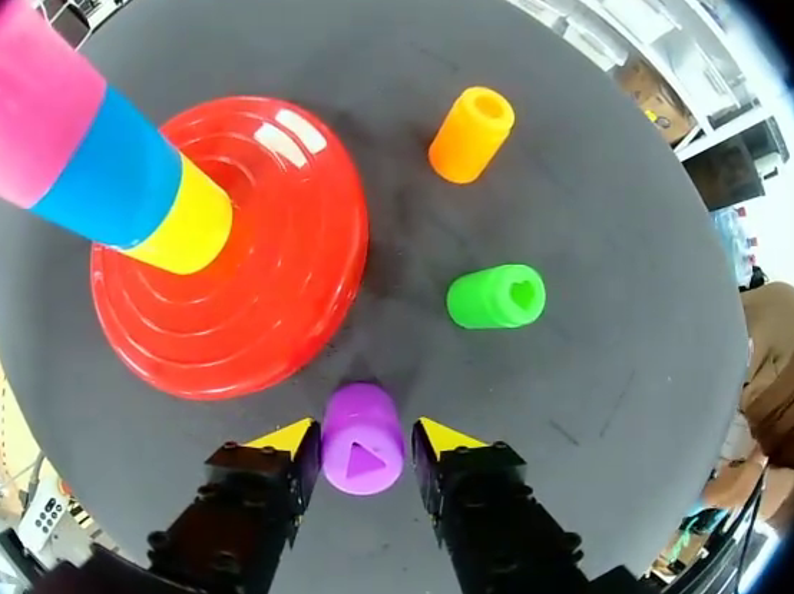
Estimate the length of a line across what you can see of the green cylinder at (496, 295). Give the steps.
Real size ≈ 2.3 cm
Endpoints: (496, 266), (496, 327)
Size in the image = 327 − 266 = 61 px
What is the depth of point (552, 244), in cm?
16.0
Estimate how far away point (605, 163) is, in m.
0.166
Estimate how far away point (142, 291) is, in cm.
11.9
